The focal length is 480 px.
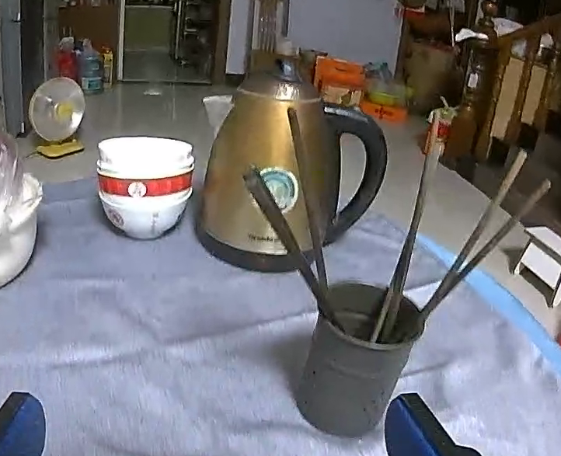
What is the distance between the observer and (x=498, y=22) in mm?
2817

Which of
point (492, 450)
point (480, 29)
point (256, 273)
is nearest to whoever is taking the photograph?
point (492, 450)

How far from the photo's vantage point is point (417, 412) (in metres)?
0.10

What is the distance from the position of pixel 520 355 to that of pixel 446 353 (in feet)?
0.31

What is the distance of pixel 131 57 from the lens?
464.8cm

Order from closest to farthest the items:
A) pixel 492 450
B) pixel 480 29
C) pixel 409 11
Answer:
pixel 492 450 → pixel 480 29 → pixel 409 11

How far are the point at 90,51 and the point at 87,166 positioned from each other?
6.566 ft

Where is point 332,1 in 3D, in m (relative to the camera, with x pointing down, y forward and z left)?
(-2.308, 4.474, -0.586)

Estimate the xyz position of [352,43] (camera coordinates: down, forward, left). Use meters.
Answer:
(-1.921, 4.711, -0.791)

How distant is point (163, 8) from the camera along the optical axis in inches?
177.36

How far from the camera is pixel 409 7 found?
4664mm

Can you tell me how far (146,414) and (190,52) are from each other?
492.6cm

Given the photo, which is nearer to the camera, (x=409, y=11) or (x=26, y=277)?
(x=26, y=277)

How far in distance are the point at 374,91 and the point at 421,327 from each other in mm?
4278

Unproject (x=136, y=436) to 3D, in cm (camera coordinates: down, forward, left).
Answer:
(15.5, 31.9, 10.4)

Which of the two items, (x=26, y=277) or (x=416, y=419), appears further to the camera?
(x=26, y=277)

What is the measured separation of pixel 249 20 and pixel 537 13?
3.60 m

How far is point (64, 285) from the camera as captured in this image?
0.47 m

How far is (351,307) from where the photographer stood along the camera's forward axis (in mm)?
367

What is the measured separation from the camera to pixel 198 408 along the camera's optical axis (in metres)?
0.35

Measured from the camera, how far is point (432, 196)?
2.67 metres

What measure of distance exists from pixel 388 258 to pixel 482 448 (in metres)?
0.31

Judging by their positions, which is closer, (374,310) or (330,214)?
(374,310)
